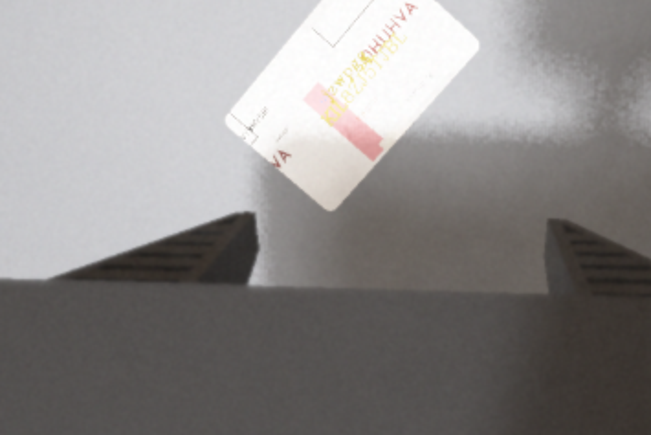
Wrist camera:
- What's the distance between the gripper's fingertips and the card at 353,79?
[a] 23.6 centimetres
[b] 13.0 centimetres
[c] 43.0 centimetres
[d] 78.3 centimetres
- b
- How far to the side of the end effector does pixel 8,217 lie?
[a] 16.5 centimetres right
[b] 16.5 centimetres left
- b
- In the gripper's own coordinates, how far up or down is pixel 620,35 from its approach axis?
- 0.6 centimetres up
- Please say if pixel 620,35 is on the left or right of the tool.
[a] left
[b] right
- b
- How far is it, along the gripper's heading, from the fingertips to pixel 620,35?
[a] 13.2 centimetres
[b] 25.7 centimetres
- a
